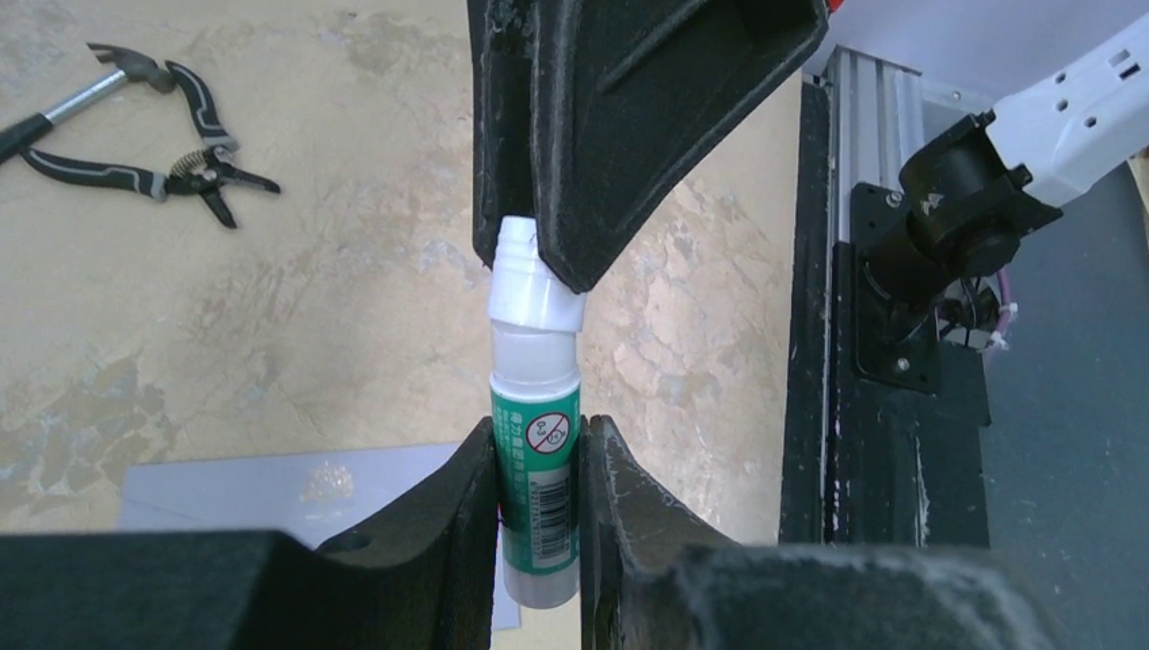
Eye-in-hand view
The true width of the glue stick is 0.018 m.
